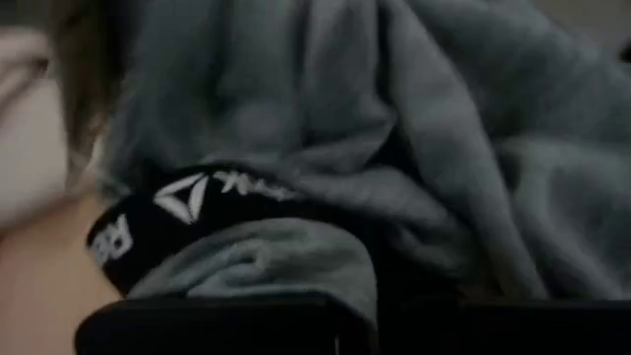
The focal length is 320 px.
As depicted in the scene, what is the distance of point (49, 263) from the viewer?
318 mm

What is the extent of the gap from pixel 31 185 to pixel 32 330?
0.15 m

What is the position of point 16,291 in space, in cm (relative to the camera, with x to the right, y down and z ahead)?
(-28.8, 10.6, 30.3)

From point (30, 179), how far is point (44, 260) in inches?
3.56

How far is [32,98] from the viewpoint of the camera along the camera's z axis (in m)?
0.41

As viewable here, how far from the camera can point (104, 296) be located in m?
0.30

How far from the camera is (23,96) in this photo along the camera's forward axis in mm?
412

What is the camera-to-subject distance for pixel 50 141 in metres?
0.37

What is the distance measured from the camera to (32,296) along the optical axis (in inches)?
11.81

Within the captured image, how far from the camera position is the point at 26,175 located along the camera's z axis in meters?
0.34

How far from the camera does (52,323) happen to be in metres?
0.29

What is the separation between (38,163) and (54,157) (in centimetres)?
1.7

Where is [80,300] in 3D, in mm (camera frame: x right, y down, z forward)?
(-225, 114, 299)

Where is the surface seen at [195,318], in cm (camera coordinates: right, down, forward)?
(-1.3, 1.5, 3.5)

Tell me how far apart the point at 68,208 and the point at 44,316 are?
0.12 meters

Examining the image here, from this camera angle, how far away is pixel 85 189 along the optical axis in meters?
0.36
